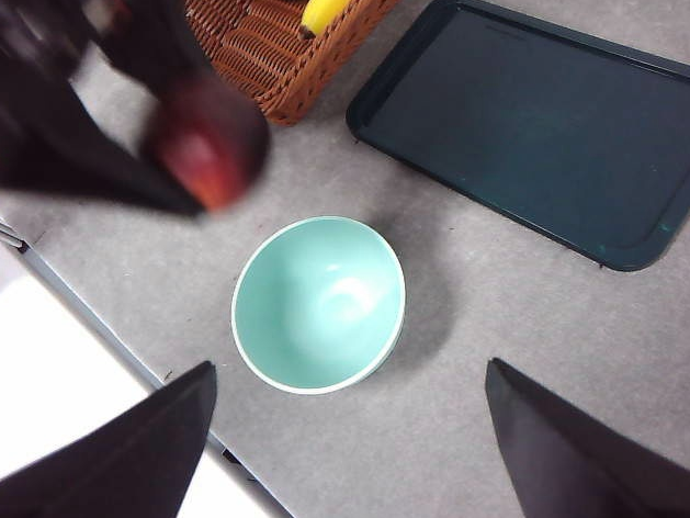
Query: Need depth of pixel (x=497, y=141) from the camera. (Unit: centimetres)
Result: 38.2 centimeters
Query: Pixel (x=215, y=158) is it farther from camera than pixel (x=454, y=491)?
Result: no
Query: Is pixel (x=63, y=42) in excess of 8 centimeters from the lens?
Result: yes
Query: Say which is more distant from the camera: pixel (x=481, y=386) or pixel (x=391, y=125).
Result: pixel (x=391, y=125)
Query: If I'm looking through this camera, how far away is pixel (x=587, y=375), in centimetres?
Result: 30.7 centimeters
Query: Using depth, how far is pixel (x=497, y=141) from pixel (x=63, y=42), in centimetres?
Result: 30.6 centimeters
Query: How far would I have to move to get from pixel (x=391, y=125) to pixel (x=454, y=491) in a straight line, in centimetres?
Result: 28.2 centimeters
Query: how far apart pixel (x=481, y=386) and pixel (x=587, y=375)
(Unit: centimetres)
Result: 6.5 centimeters
